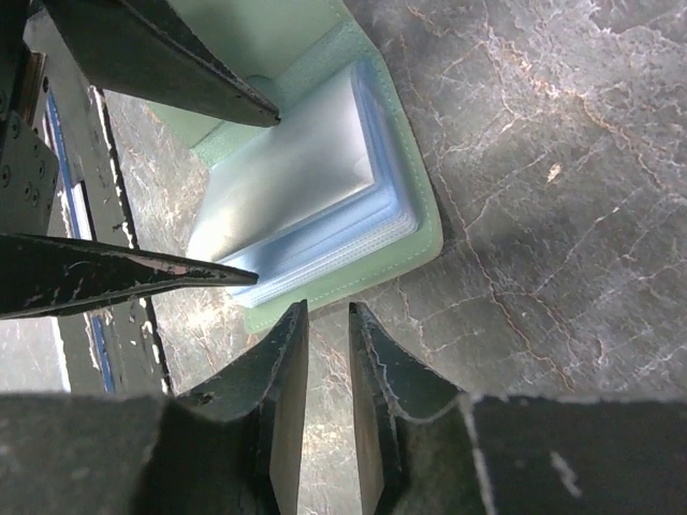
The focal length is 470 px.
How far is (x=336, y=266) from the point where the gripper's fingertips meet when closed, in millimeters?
32

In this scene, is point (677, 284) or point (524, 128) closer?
point (677, 284)

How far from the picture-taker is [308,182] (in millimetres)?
177

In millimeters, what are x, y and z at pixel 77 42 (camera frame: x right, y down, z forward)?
(-89, -72, 152)

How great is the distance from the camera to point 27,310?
0.108 metres

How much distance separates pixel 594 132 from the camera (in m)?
0.136

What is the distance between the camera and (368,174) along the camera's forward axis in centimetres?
16.1

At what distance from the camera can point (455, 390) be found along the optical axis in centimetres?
8.2

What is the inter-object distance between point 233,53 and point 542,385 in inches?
6.65

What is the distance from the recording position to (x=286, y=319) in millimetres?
125

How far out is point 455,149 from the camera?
0.530 feet

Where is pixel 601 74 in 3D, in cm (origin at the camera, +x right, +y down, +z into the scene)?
(7.5, -5.3, 13.5)

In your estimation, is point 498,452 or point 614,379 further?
point 614,379

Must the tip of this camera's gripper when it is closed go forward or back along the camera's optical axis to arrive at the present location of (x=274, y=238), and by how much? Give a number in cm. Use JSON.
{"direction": "forward", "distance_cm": 3.3}

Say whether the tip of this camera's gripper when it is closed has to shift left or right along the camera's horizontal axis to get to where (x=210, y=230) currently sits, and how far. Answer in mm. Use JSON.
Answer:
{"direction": "left", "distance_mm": 54}

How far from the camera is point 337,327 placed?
0.192m

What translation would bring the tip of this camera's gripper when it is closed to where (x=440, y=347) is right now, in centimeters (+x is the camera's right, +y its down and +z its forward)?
(4.0, 1.5, 1.6)

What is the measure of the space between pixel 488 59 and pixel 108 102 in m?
0.254

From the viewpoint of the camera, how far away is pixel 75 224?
12.83 inches

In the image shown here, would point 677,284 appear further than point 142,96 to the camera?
No

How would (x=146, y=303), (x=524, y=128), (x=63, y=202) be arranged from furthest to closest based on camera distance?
1. (x=63, y=202)
2. (x=146, y=303)
3. (x=524, y=128)

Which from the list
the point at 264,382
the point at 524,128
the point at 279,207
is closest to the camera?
the point at 264,382

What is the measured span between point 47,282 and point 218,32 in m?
0.120

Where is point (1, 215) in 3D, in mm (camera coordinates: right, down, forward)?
(-100, -12, 132)

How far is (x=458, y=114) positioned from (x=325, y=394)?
122 mm

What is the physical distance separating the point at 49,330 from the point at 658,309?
15.27 inches

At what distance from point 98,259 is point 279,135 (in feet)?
0.325
